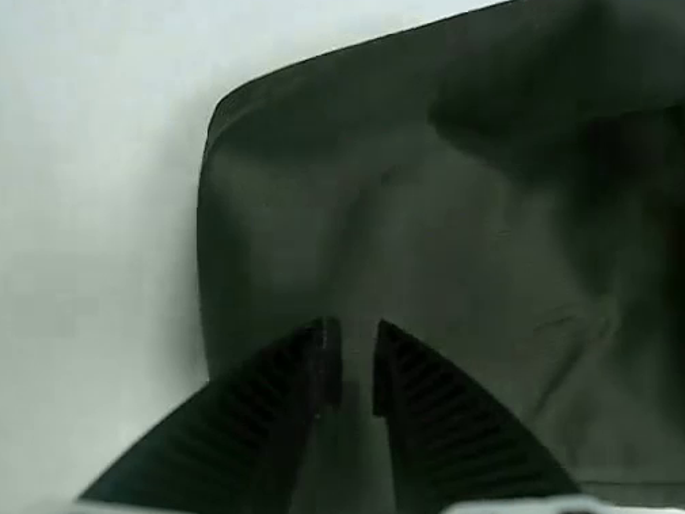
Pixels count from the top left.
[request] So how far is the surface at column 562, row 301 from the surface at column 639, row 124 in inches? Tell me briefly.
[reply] Looks like 2.7 inches.
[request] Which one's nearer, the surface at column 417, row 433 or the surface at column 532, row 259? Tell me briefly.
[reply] The surface at column 417, row 433 is closest.
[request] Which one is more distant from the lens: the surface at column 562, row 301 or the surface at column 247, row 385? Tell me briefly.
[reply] My answer is the surface at column 562, row 301.
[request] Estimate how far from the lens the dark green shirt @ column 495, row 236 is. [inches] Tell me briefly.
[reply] 8.0 inches or so.
